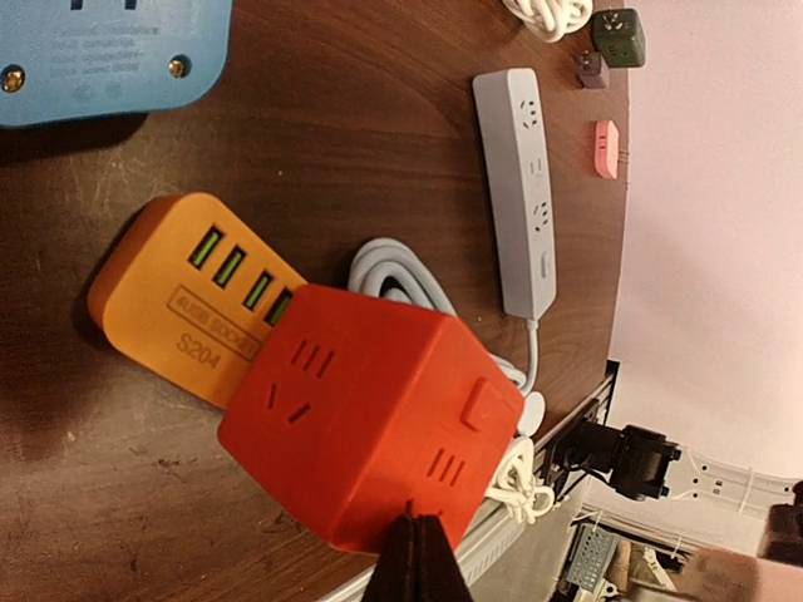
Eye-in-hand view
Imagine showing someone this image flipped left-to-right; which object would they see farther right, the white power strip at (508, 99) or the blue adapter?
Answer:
the blue adapter
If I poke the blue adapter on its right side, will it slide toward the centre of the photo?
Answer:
no
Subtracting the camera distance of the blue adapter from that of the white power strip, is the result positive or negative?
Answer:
positive
